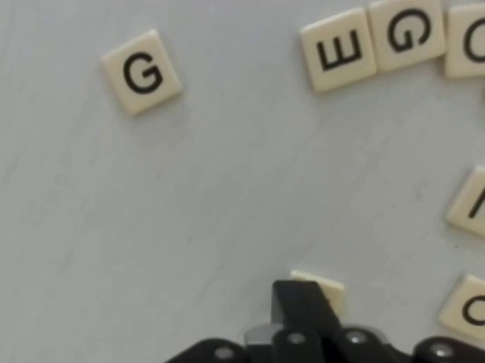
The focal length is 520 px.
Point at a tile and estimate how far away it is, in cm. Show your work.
Position in the image: (137, 64)
Opposite edges: (127, 43), (155, 104)
Apparent span = sqrt((155 - 127)**2 + (104 - 43)**2) = 67 px
Physical span ~ 1.9 cm
Depth = focal length * physical span / apparent span = 520 * 1.9 / 67 = 14.7 cm
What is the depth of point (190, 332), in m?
0.19
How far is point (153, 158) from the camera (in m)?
0.17
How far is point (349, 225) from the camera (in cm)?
16.9
